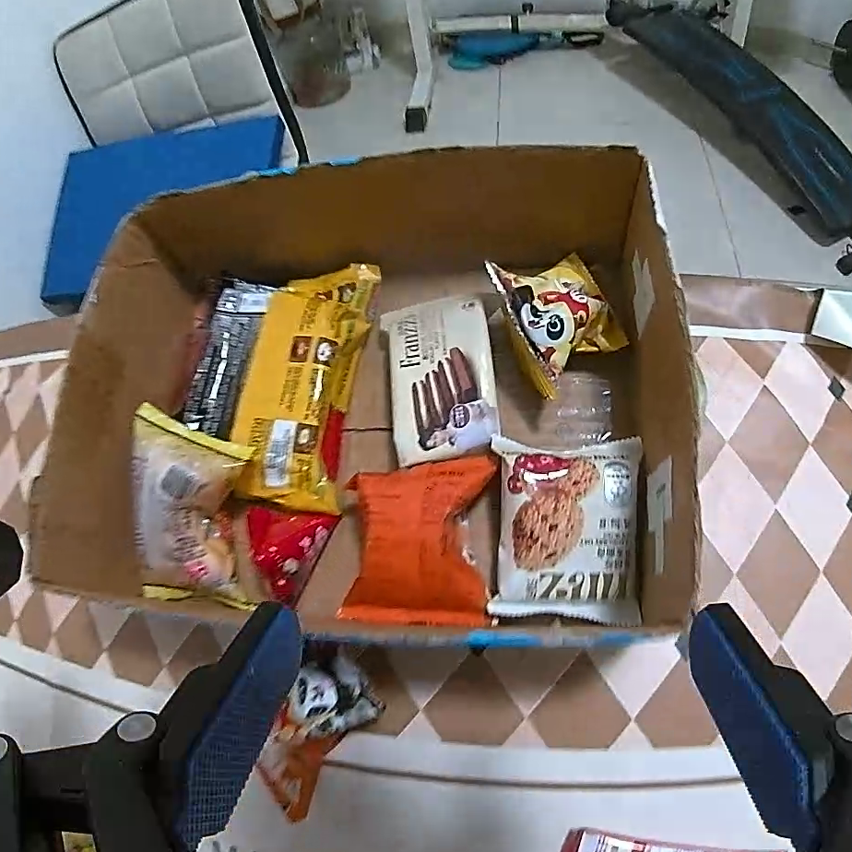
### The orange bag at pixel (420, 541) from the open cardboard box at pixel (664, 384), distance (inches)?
approx. 6in

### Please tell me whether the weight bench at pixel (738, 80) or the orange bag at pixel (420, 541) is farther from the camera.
the weight bench

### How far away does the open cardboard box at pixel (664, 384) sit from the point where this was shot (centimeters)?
approx. 27cm

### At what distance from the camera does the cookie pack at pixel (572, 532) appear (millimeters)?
approx. 287mm

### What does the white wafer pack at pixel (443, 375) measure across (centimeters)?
approx. 6cm

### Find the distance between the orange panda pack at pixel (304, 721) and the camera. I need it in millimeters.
approx. 276mm

